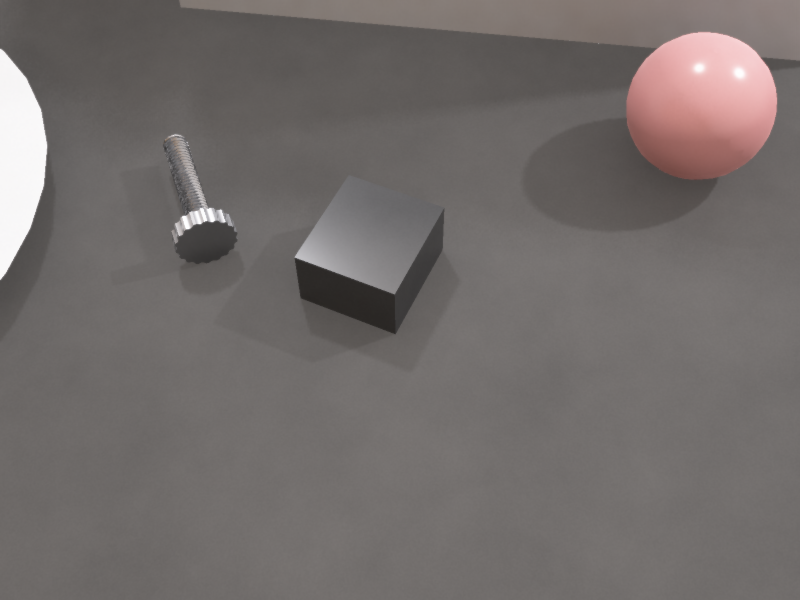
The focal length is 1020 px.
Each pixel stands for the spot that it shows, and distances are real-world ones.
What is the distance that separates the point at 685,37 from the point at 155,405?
241mm

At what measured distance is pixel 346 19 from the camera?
477mm

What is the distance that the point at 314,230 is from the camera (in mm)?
372

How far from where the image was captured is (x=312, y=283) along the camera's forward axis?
37.3 centimetres

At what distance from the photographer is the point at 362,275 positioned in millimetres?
360

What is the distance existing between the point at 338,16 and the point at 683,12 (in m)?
0.15

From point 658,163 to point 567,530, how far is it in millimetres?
153

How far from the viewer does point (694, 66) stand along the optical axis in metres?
0.38

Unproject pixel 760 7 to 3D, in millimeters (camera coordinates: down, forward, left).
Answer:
(-126, 440, -155)

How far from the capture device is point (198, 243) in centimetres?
38.5

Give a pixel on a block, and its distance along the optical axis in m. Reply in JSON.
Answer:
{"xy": [370, 253], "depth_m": 0.365}

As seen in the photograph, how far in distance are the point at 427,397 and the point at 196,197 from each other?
11.9cm

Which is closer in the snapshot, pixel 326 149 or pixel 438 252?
pixel 438 252

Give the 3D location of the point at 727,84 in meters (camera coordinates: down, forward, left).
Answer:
(-0.079, 0.374, -0.120)

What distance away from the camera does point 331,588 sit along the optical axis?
0.32 meters

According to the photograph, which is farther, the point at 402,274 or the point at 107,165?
the point at 107,165

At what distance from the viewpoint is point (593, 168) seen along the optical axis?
422 millimetres
